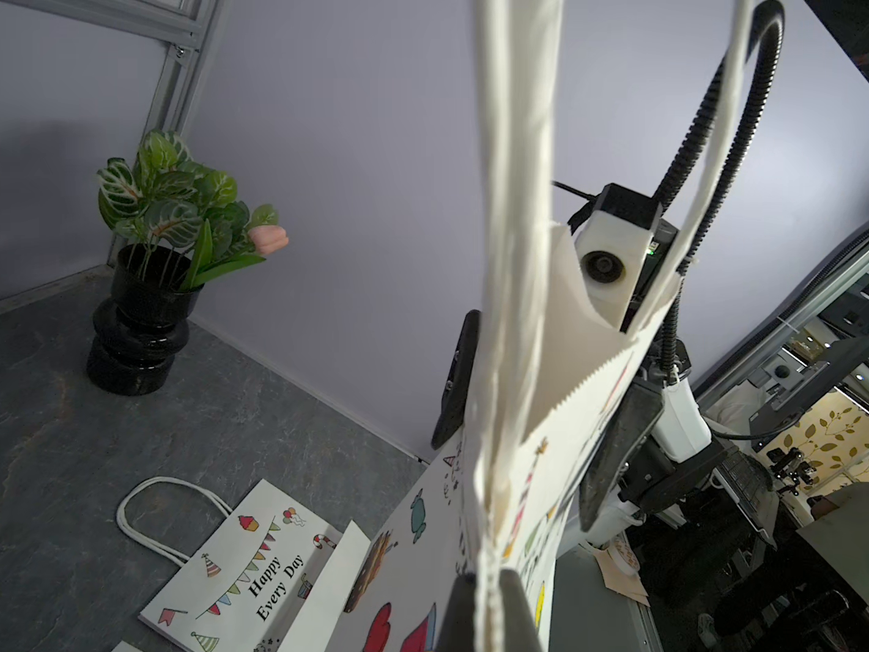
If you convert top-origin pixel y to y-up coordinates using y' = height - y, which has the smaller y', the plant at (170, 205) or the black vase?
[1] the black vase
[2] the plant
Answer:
[1]
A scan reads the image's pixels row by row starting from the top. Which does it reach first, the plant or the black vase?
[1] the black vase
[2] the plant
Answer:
[2]
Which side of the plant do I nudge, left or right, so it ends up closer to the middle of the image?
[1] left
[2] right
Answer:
[1]
